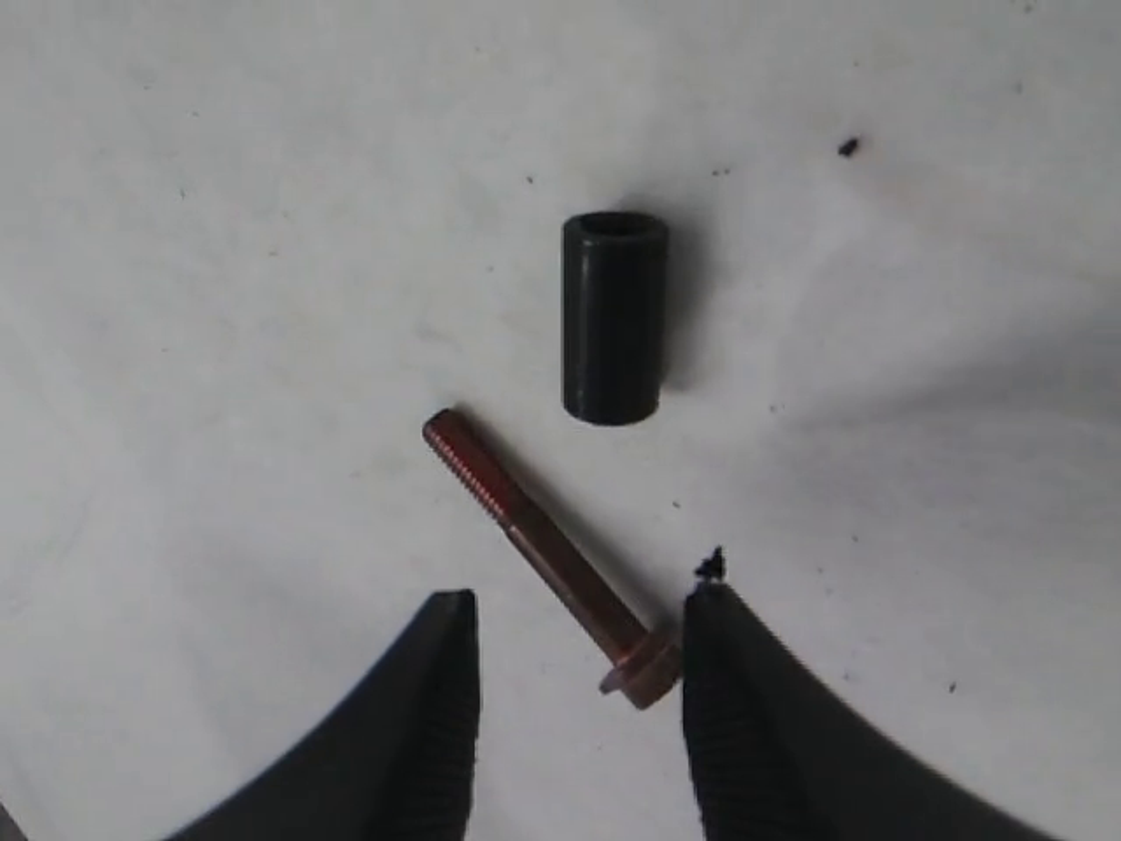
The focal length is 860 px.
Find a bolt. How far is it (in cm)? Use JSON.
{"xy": [643, 656], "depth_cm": 18.0}
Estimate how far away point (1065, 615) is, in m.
0.14
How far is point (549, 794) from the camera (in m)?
0.23
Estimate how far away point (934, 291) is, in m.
0.13
